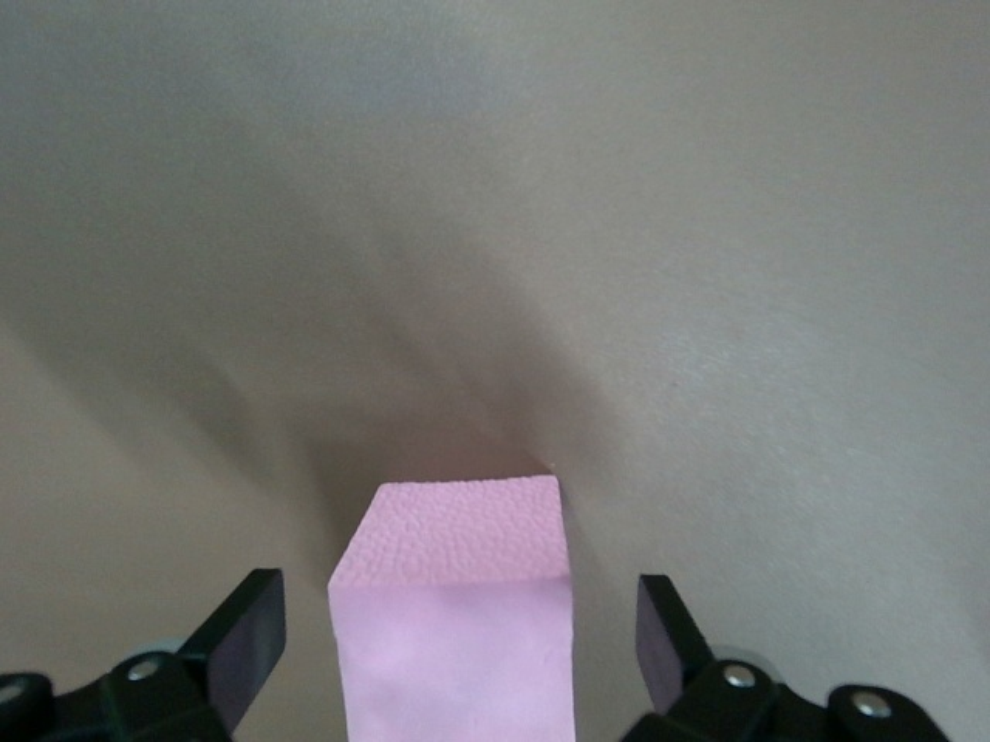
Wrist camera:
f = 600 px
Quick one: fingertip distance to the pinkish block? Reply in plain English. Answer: 0.033 m away.
